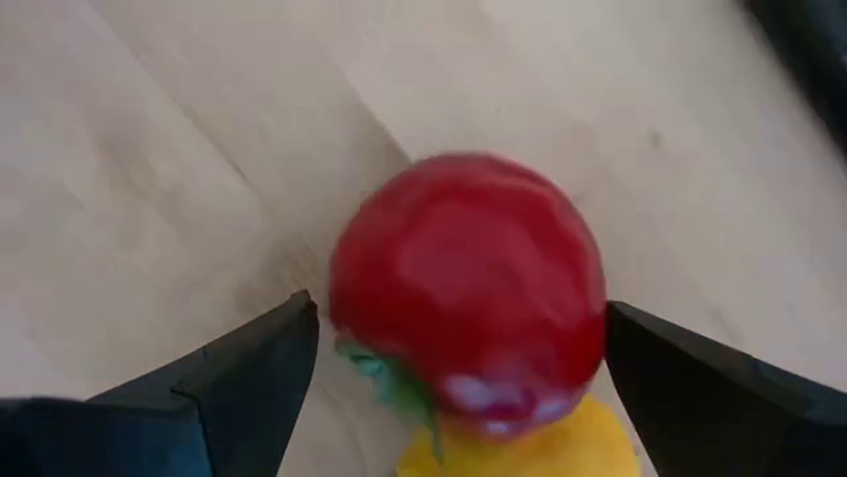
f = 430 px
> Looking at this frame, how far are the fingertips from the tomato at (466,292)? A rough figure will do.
0.02 m
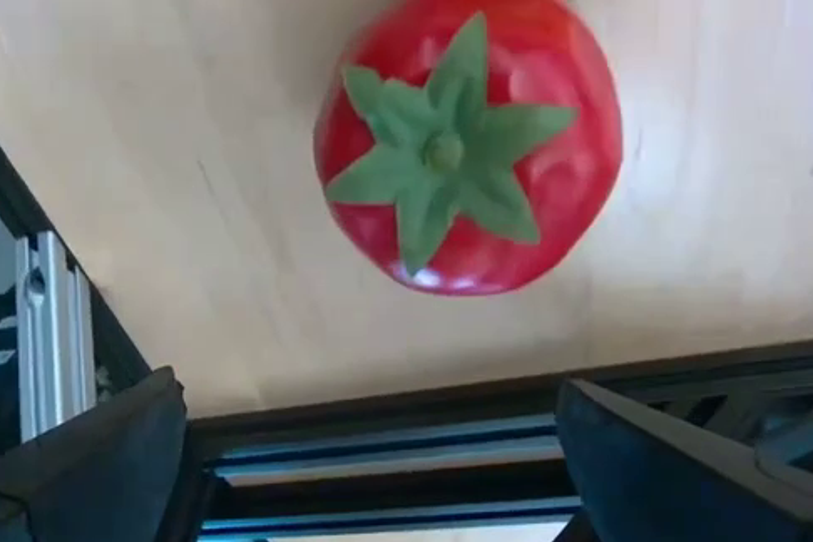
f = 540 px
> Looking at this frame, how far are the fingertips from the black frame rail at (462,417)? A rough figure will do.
0.11 m
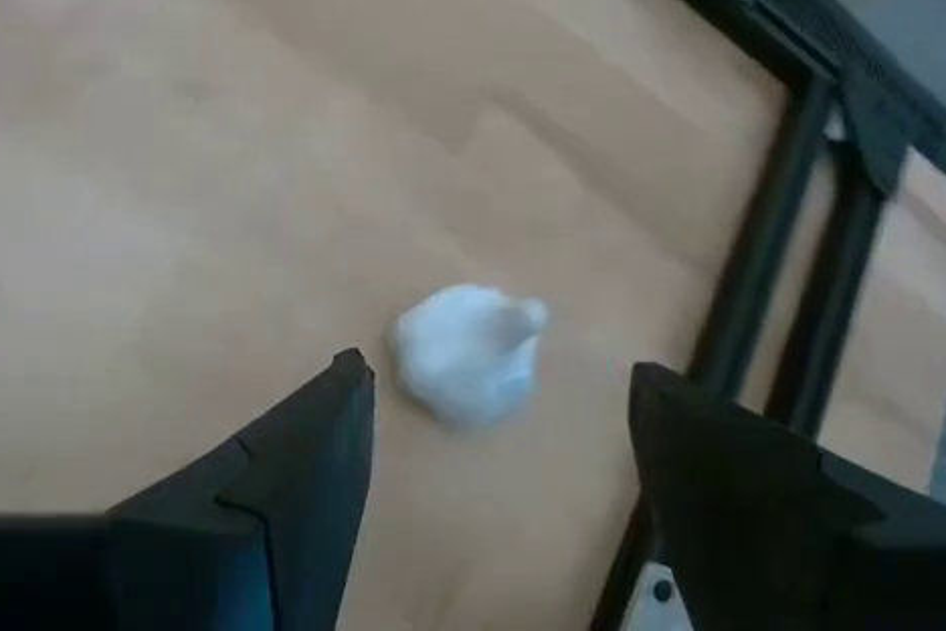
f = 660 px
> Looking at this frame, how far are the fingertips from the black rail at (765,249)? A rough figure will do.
0.28 m
